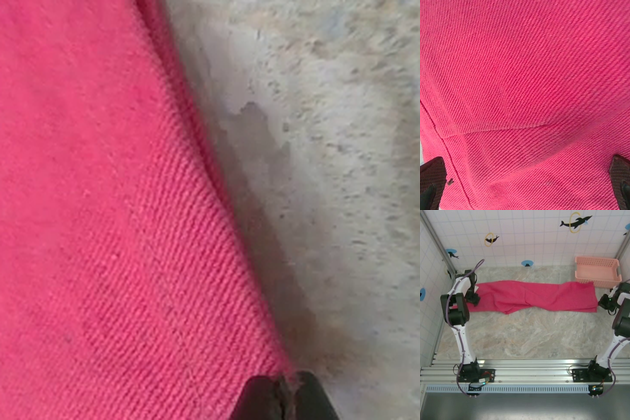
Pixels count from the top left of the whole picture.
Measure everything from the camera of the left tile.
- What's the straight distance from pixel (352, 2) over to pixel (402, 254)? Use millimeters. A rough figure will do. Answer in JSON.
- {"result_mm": 40}
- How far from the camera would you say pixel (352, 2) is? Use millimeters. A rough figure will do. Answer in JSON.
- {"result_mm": 101}
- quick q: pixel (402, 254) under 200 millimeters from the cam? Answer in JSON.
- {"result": true}
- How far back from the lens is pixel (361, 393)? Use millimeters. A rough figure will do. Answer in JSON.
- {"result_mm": 111}
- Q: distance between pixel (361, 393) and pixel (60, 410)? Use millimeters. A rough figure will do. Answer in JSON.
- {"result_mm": 62}
